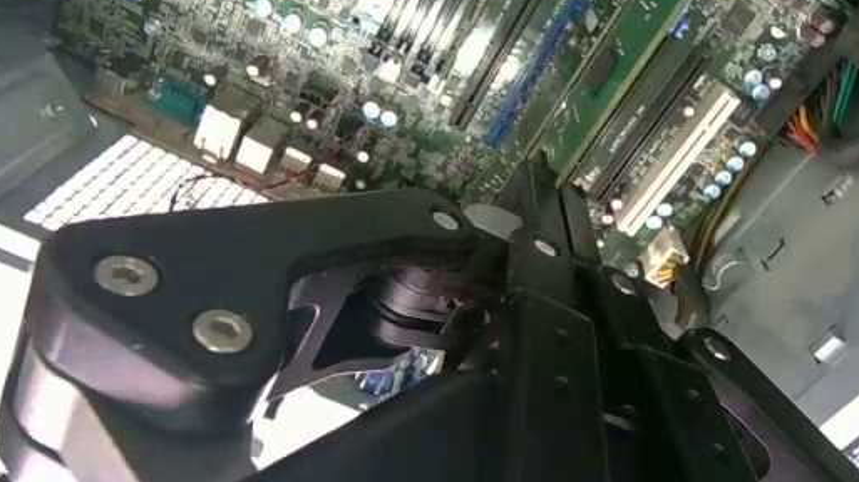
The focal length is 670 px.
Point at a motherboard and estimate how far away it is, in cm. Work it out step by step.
Location: (320, 17)
Edges: (69, 52), (816, 52)
Span in pixels = 816 - 69 = 747 px
True span: about 35.1 cm
Distance from the camera = focal length * true span / span in pixels = 670 * 35.1 / 747 = 31.5 cm
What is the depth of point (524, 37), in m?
0.30
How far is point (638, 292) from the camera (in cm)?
13.3
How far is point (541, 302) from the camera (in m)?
0.10
